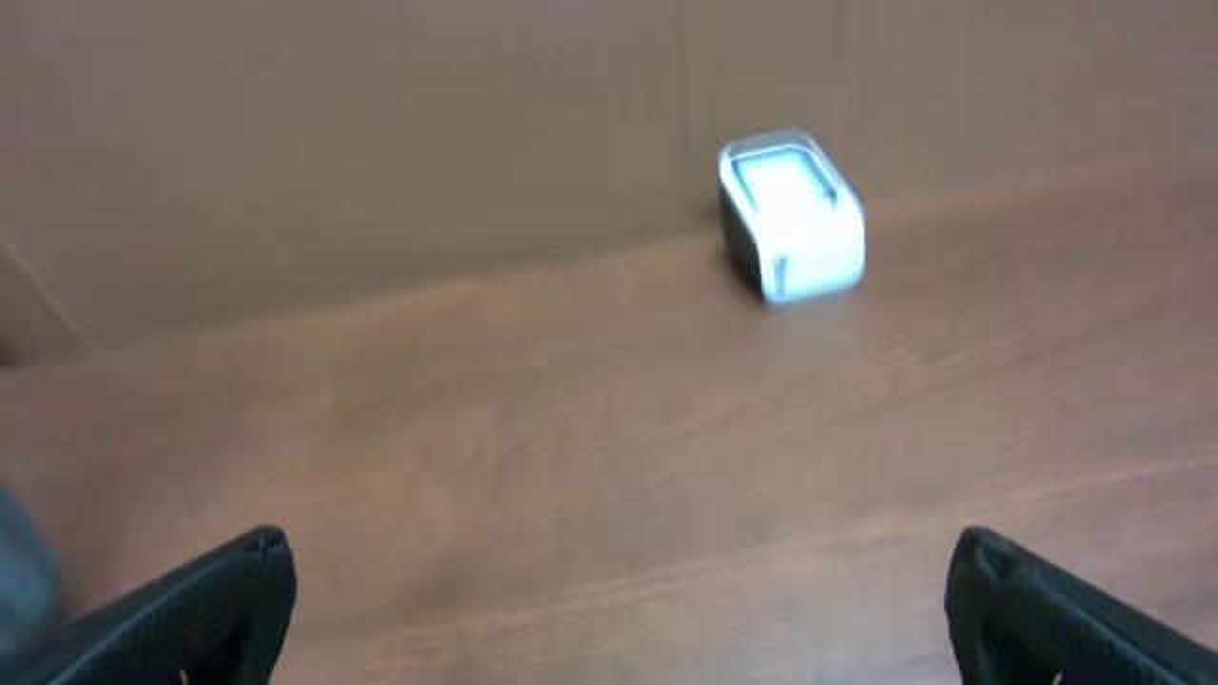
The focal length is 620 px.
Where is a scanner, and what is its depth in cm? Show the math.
Location: (794, 219)
Edges: (724, 229), (860, 202)
Apparent size = √((860 − 724)² + (229 − 202)²) = 139 px
Real size ≈ 11.1 cm
Depth = focal length × real size / apparent size = 620 × 11.1 / 139 = 49.5 cm
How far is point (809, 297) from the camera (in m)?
0.51
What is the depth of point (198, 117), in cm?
53.8
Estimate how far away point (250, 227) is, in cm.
59.9
